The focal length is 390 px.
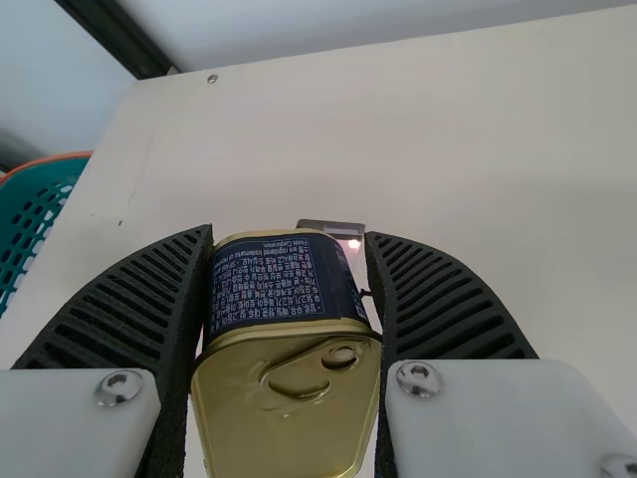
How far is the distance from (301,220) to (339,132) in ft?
0.303

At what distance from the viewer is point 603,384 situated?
0.673ft

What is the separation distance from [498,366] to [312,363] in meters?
0.045

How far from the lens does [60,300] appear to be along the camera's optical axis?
0.435 metres

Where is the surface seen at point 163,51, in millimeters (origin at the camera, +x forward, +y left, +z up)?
(563, 226, 272)

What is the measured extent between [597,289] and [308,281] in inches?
8.07

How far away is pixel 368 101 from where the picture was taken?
0.363 m

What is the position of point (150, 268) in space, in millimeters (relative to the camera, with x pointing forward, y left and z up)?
(98, 42, -7)

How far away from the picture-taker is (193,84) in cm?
50.7

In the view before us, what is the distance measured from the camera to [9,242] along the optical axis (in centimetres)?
71.4

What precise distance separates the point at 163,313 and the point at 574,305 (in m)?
0.232

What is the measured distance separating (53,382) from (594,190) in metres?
0.291

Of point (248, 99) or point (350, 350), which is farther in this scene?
point (248, 99)

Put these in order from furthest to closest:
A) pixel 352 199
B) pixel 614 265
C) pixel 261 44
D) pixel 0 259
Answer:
pixel 0 259
pixel 261 44
pixel 352 199
pixel 614 265

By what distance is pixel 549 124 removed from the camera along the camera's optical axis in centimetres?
27.8

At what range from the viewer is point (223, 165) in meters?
0.413

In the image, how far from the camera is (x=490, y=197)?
27.5 centimetres

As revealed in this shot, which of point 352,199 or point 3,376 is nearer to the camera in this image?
point 3,376

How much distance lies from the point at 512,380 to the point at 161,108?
0.548 metres

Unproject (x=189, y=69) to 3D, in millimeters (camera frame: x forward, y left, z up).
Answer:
(578, 193, 252)

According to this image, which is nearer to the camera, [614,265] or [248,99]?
[614,265]

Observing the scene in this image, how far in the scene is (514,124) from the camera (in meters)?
0.290

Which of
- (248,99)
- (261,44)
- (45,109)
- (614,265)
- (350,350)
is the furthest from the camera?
(45,109)
